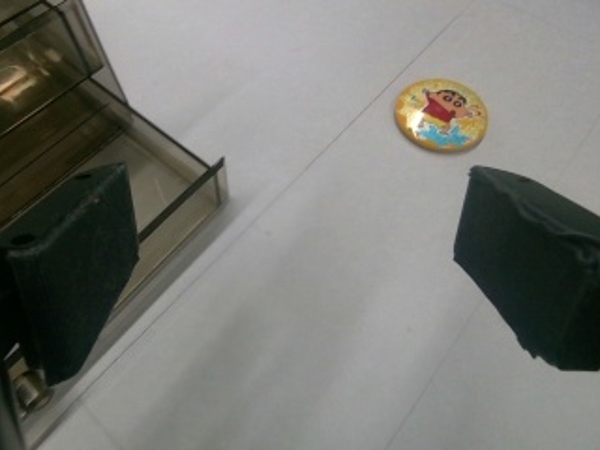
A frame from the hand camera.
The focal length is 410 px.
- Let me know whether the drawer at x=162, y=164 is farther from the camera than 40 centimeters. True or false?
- false
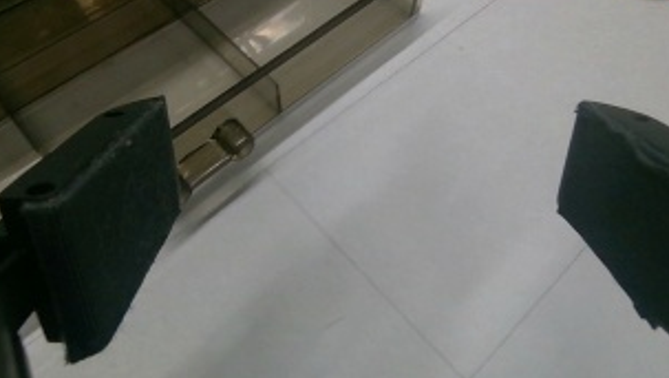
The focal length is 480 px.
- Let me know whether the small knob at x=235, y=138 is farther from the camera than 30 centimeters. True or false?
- false
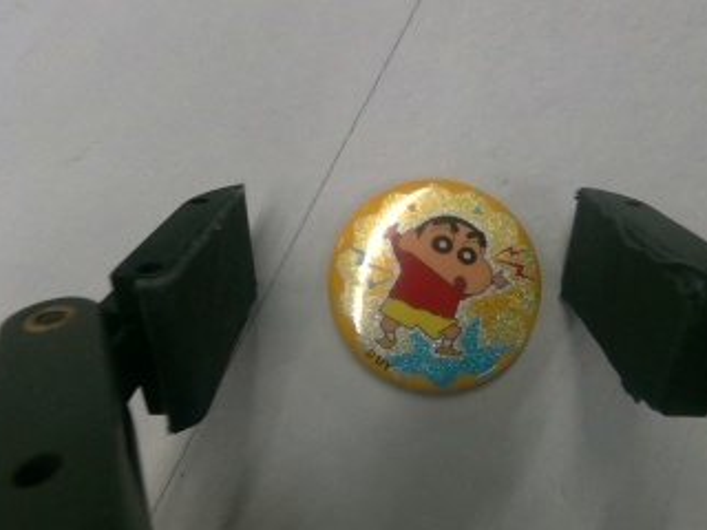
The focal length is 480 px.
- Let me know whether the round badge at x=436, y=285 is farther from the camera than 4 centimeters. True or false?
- true
